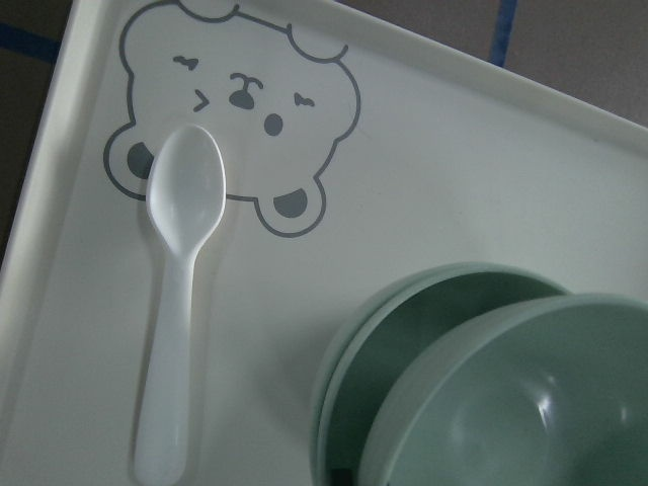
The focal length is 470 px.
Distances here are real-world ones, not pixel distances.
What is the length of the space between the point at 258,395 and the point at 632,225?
0.238 metres

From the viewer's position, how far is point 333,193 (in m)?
0.235

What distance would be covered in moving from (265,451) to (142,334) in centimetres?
8.2

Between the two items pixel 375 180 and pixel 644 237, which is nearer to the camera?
pixel 375 180

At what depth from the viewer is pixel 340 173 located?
0.236 meters

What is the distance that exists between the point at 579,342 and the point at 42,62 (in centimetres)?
25.1

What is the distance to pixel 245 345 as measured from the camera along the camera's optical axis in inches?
8.87

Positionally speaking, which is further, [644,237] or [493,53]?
[644,237]

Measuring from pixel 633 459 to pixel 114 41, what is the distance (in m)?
0.278

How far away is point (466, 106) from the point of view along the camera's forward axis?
25.1cm

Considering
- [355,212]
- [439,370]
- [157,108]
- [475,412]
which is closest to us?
[439,370]

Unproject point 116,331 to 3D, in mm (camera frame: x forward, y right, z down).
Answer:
(211, -93, 39)

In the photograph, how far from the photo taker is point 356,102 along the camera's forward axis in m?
0.237

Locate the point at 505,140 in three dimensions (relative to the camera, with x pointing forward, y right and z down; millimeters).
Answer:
(258, 100, -58)

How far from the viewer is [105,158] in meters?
0.209

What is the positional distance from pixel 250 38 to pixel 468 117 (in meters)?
0.120

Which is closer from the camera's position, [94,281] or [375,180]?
[94,281]

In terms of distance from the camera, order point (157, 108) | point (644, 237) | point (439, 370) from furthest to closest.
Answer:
1. point (644, 237)
2. point (157, 108)
3. point (439, 370)

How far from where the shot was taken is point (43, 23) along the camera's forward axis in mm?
202

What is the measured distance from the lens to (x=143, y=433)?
21.2 centimetres

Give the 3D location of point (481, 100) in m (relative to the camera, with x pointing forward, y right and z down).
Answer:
(0.253, 0.085, -0.078)

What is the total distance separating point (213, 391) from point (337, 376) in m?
0.073

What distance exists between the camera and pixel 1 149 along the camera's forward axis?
0.199 metres
